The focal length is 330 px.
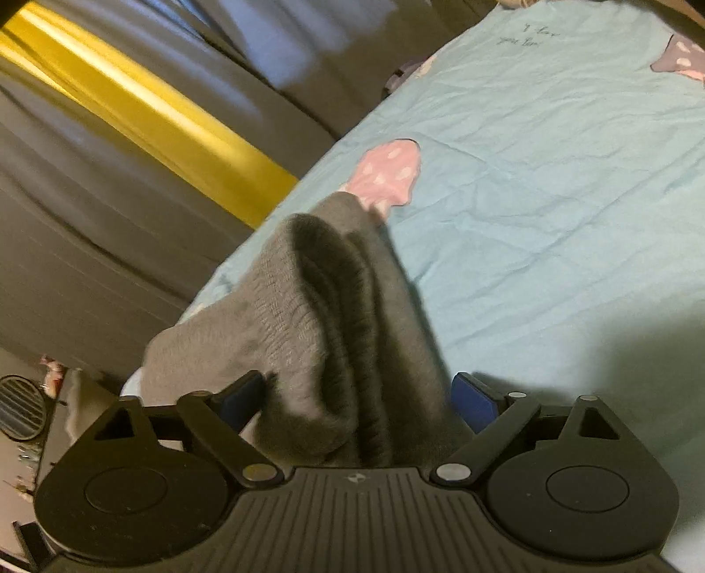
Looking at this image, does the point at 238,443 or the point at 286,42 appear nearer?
the point at 238,443

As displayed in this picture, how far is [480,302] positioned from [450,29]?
4.191ft

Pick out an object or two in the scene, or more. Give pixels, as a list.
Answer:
- round fan [19, 407]
- pants [317, 318]

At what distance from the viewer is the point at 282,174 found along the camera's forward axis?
1.099 meters

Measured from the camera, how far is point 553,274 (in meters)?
0.138

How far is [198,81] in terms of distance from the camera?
82.6 cm

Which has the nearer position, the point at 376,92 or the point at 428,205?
the point at 428,205

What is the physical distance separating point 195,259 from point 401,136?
1.154 m

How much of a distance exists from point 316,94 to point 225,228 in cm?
60.9

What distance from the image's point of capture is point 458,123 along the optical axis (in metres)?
0.248

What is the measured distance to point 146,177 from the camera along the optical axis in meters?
0.987

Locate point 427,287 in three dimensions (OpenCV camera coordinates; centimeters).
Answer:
(4.1, -0.7, 19.3)

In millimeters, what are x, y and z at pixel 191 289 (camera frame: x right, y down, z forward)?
(-718, -41, 1290)

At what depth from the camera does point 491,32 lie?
0.295 meters

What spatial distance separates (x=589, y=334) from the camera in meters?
0.113

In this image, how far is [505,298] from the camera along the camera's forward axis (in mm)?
152

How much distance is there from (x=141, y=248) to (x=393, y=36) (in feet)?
4.162

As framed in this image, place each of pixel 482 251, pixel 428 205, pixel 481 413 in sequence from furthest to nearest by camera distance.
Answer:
pixel 428 205, pixel 482 251, pixel 481 413
